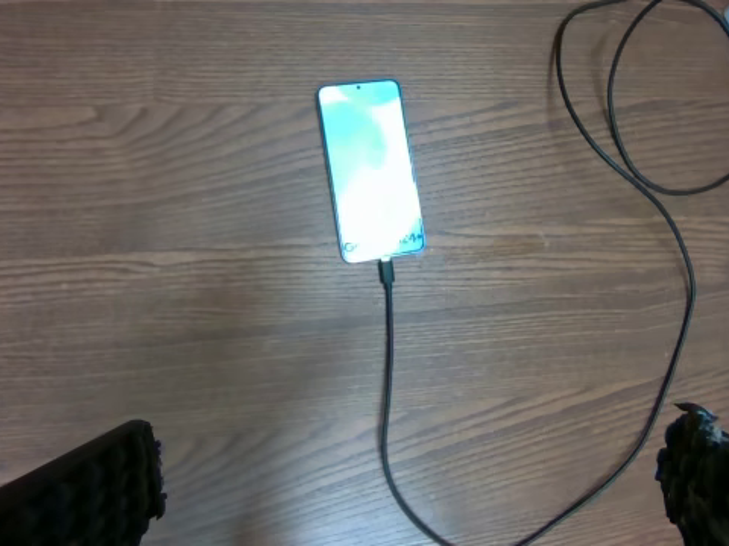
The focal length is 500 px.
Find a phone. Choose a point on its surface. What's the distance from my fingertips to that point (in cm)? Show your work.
Where the fingertips would meet: pixel (392, 448), depth ≈ 9.5 cm
Phone: pixel (360, 106), depth ≈ 43.8 cm
Ahead = object depth − fingertip depth = 43.8 − 9.5 = 34.3 cm
Right of the fingertips ≈ -3.2 cm
Down from the fingertips ≈ -18.3 cm
Distance = √(ahead² + right² + down²) = √(34.3² + (-3.2)² + (-18.3)²) = 39.0 cm
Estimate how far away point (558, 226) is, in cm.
48.3
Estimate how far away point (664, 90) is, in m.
0.506
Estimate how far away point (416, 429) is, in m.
0.455
